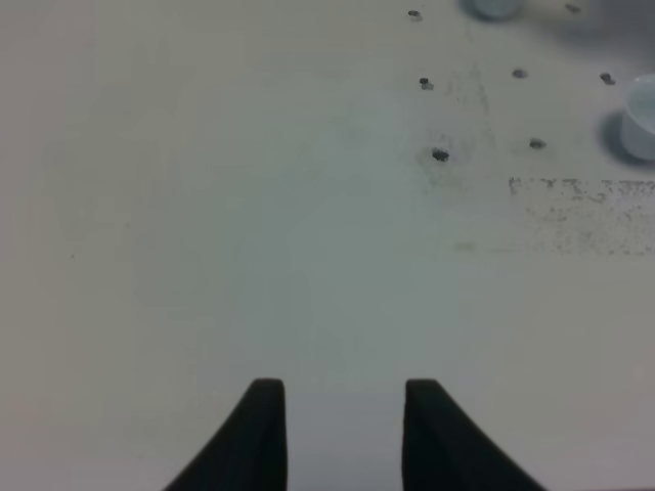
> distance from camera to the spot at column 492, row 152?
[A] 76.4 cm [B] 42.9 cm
B
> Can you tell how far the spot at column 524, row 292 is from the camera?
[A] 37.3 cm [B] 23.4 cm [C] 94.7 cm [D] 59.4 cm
A
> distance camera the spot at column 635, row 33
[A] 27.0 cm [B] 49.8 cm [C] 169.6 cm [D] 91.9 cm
B
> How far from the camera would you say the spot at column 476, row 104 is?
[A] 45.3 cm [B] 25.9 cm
A
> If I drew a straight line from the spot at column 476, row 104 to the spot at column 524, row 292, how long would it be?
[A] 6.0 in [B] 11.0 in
A
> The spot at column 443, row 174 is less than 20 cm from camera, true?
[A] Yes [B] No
B
